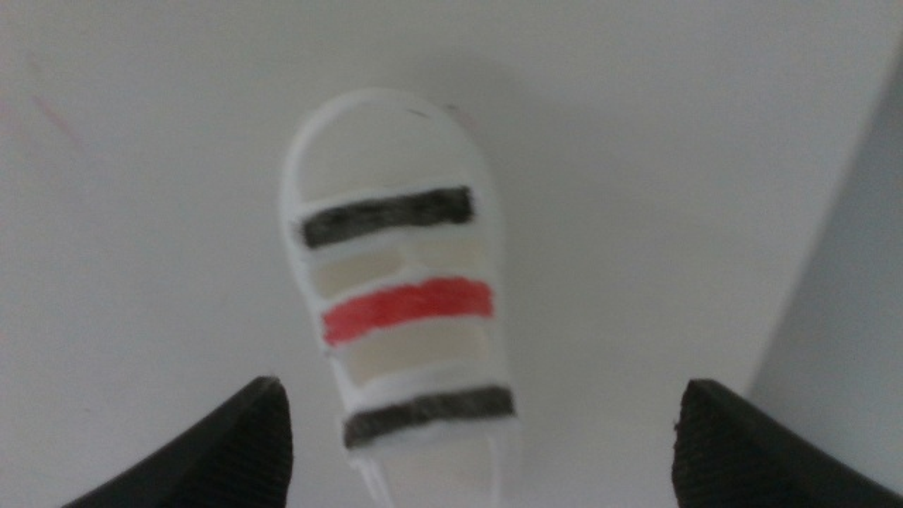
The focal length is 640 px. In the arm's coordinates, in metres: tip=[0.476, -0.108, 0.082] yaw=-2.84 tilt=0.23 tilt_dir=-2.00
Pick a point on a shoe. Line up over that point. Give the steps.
Shoe: at (398, 323)
Spot straight below the gripper: (454, 370)
Gap right in the picture ≈ -0.013 m
Gap up in the picture ≈ 0.011 m
Picture right, in the arm's axes = (cos(yaw), sin(yaw)) = (cos(-2.84), sin(-2.84)) = (-0.955, -0.297)
Picture up, in the arm's axes = (-sin(yaw), cos(yaw)) = (0.297, -0.955)
Move = gap right × picture right + gap up × picture up = -0.013 × (-0.955, -0.297) + 0.011 × (0.297, -0.955) = (0.016, -0.007) m
Target = tip + move = (0.476, -0.108) + (0.016, -0.007) = (0.492, -0.115) m
Length of the move = √(0.016² + (-0.007)²) = 0.017 m
Lined up already (within 0.02 m)? 0.017 < 0.02, so yes
